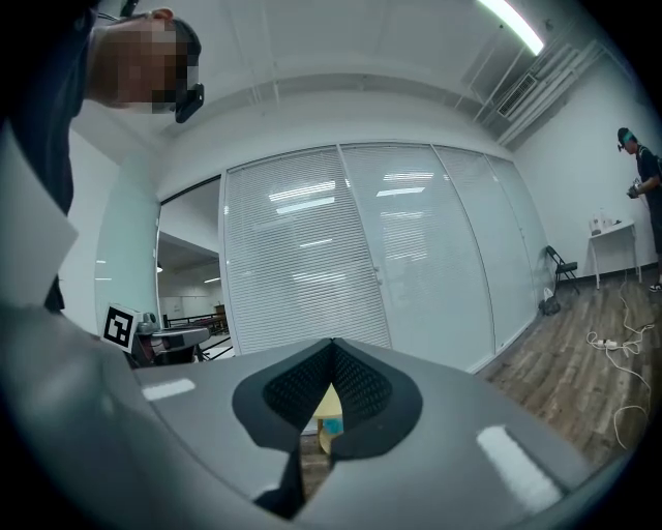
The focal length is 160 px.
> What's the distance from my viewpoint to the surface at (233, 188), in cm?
120.1cm
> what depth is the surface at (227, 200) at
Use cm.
118.3cm
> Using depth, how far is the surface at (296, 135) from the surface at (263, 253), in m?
1.198m
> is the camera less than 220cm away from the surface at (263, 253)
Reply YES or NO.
YES
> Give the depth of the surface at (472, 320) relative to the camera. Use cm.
107.1cm
